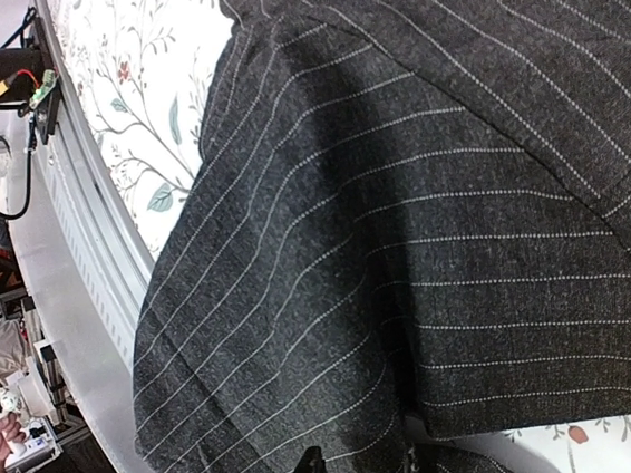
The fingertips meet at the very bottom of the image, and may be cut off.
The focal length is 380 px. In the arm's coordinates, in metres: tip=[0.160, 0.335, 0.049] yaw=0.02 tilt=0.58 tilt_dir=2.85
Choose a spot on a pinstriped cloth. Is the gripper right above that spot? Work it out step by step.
Pinstriped cloth: pixel (447, 218)
Going straight down, the gripper lands at: (374, 448)
Gap right in the image ≈ 0.009 m
Gap up in the image ≈ 0.061 m
Image right, in the arm's axes = (cos(yaw), sin(yaw)) = (cos(0.02), sin(0.02)) = (1.000, 0.020)
Image up, in the arm's axes = (-sin(yaw), cos(yaw)) = (-0.020, 1.000)
Move = gap right · image right + gap up · image up = 0.009 · (1.000, 0.020) + 0.061 · (-0.020, 1.000) = (0.008, 0.061) m
Target = tip + move = (0.160, 0.335) + (0.008, 0.061) = (0.168, 0.396) m
Length of the move = √(0.008² + 0.061²) = 0.062 m
Lined up (within 0.02 m)? 0.062 ≥ 0.02, so no
